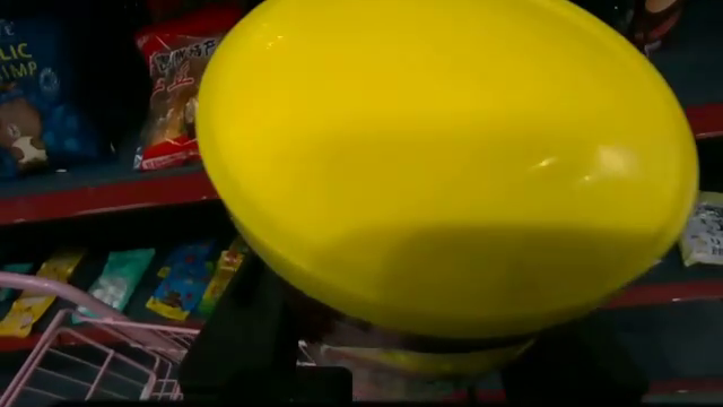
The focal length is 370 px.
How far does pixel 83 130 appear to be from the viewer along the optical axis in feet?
1.92

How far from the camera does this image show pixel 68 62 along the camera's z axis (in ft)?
1.92

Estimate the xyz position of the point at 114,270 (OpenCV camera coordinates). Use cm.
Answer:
(-68.2, 15.8, 98.8)

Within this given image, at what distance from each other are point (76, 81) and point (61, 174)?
0.15 meters

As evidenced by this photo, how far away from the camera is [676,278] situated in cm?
73.7

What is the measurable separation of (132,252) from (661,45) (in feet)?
4.07

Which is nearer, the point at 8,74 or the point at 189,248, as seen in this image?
the point at 8,74

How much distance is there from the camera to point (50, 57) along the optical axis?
576 mm

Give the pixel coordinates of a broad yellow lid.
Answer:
[452,158]

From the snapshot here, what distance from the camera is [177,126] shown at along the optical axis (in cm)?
53.7

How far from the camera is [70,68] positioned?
23.15 inches

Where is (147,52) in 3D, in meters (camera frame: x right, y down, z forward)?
(-0.352, -0.258, 0.585)

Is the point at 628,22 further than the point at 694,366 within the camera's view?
No

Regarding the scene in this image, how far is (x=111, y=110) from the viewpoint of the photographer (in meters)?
0.68

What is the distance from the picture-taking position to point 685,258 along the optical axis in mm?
747

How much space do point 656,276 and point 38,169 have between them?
1146 millimetres

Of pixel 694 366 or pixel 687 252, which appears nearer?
pixel 687 252

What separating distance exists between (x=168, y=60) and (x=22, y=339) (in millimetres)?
823
